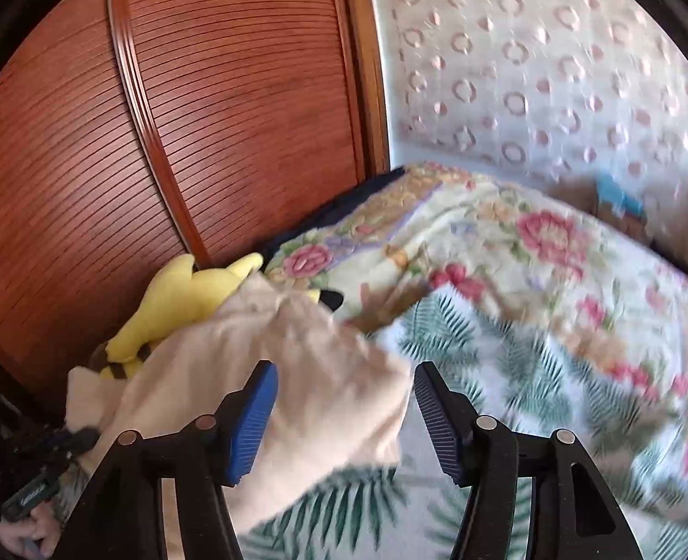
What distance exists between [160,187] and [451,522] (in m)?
0.733

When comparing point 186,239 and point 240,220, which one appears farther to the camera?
point 240,220

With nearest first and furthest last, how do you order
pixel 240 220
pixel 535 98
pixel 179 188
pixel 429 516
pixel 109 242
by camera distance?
pixel 429 516
pixel 109 242
pixel 179 188
pixel 240 220
pixel 535 98

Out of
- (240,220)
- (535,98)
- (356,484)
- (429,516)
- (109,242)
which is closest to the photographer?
(429,516)

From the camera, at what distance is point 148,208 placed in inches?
19.55

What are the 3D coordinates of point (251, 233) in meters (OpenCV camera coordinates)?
(-0.252, -0.129, 0.746)

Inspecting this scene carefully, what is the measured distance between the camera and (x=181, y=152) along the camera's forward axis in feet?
1.666

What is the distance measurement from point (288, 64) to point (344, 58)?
0.217 m

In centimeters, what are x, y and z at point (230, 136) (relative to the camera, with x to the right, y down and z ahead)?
(-26.8, -34.3, 58.1)

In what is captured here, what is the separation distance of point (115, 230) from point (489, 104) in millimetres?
1683

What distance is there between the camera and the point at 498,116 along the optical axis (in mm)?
1196

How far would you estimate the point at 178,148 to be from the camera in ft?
1.627

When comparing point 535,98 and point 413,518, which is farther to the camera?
point 535,98

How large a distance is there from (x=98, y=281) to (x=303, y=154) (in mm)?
634

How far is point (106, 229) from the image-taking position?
1.406 ft

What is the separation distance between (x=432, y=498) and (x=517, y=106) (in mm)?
1646

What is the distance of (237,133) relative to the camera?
23.28 inches

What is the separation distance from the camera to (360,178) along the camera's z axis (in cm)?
98.1

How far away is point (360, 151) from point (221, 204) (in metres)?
0.526

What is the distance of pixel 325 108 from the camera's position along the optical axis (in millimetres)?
743

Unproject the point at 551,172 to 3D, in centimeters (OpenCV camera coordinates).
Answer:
(111.8, -59.6, 116.9)

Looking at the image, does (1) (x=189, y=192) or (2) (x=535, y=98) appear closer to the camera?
(1) (x=189, y=192)

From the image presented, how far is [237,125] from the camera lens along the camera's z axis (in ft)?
1.903
